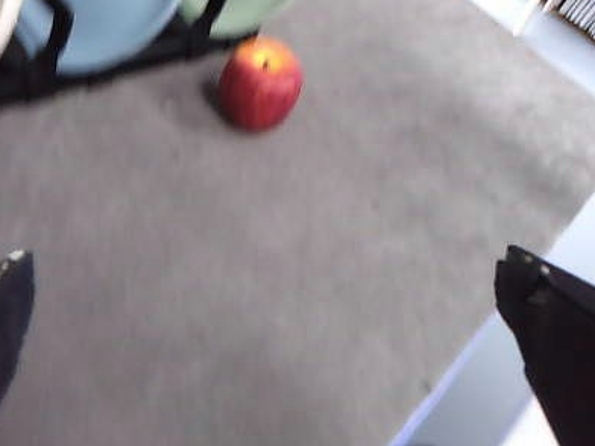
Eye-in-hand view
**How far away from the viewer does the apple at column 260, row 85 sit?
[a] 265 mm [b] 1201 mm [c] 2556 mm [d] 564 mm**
[d]

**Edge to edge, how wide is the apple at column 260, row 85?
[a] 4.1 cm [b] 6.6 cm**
[b]

